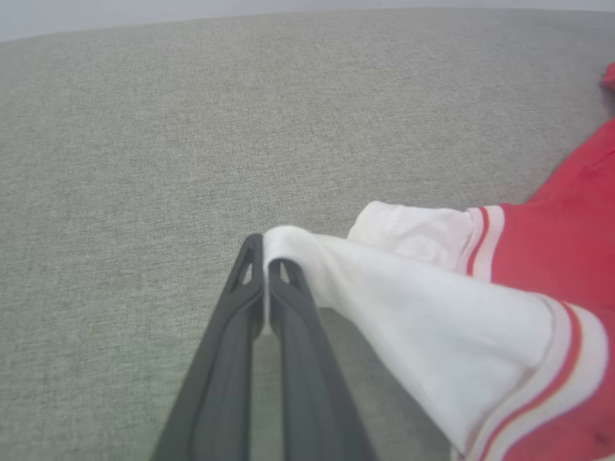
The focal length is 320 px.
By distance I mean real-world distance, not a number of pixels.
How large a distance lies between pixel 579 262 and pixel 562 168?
0.264 feet

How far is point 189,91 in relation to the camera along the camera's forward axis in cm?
22.7

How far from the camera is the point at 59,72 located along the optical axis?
0.797 feet

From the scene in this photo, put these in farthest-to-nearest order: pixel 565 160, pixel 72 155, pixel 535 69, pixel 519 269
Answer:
pixel 535 69 > pixel 565 160 > pixel 72 155 > pixel 519 269

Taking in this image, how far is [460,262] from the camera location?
15.3 centimetres

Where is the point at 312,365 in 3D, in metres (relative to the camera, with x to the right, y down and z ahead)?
(0.001, 0.027, 0.064)

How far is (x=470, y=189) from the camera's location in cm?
19.3

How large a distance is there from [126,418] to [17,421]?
0.044 metres

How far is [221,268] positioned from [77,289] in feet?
0.225

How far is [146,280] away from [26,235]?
2.96 inches

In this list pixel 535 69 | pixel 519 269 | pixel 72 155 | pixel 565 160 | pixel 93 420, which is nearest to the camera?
pixel 93 420

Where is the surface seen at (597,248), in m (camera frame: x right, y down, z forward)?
(0.140, 0.009, 0.158)

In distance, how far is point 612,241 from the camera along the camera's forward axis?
0.161 meters

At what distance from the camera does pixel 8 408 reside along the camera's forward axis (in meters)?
0.112

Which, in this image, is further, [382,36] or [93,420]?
[382,36]

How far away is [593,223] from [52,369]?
271 mm

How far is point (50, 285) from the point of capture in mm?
138

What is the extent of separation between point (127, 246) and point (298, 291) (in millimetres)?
115

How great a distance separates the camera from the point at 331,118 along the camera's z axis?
21.8cm

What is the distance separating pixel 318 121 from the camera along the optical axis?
0.707 feet

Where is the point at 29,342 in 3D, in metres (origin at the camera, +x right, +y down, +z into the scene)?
(-0.122, 0.050, 0.125)

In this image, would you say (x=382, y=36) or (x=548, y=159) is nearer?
(x=548, y=159)

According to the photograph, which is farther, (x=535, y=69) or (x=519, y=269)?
(x=535, y=69)
